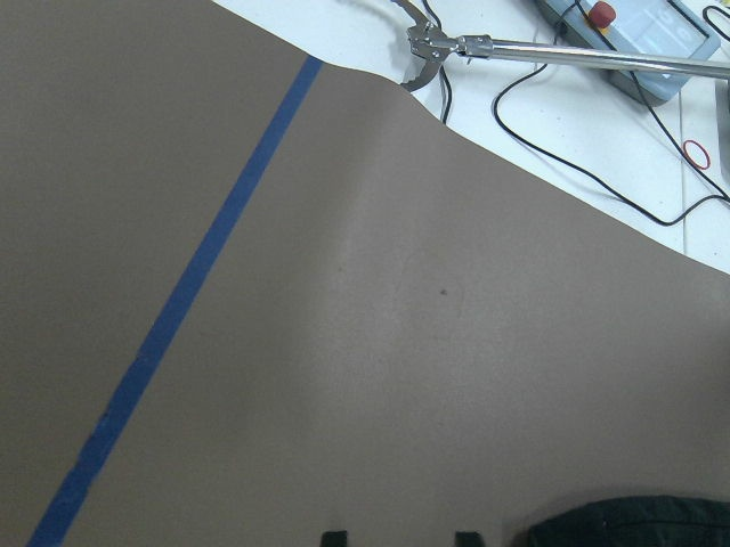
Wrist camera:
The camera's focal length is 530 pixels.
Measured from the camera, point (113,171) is 10.0 inches away.
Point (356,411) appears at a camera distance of 9.7 inches.
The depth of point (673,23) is 27.2 inches.
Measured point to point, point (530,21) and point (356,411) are 22.1 inches apart.
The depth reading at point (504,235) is 12.8 inches.
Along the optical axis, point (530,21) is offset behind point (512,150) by 3.9 inches.
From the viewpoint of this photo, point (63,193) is 9.5 inches away.
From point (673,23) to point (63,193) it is 30.1 inches.
